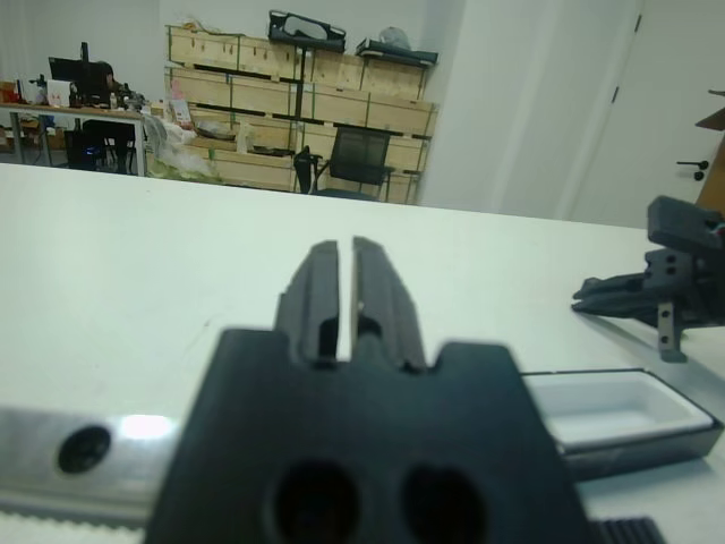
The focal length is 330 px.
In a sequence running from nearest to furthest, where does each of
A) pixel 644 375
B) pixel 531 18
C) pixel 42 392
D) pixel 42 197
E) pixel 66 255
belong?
pixel 42 392
pixel 644 375
pixel 66 255
pixel 42 197
pixel 531 18

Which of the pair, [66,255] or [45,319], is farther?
[66,255]

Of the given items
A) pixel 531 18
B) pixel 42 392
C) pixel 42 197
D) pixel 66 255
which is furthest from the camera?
pixel 531 18

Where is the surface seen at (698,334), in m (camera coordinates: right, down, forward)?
(0.336, 0.058, 0.305)

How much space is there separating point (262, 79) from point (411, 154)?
1.254m

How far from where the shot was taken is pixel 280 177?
8.330ft

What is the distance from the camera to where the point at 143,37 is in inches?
111.27

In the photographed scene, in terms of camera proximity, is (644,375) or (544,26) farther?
(544,26)

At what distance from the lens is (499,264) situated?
1.364 ft

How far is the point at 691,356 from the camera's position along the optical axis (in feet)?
0.873

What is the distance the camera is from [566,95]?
7.687ft

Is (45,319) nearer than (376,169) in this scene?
Yes

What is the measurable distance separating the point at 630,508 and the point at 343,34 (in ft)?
9.300

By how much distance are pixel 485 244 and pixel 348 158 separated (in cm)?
202.3

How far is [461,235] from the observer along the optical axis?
1.728 ft

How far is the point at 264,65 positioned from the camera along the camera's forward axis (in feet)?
8.019

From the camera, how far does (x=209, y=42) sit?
237.5 centimetres

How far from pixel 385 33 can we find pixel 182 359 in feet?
10.339

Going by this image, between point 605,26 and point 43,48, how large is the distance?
443.7cm

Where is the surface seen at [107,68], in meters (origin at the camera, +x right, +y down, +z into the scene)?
(-1.978, -1.723, 2.766)

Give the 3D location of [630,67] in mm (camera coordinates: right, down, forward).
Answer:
(1962, -1407, 2213)

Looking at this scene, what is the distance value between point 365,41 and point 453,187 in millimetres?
1238

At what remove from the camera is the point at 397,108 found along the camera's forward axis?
253.2cm
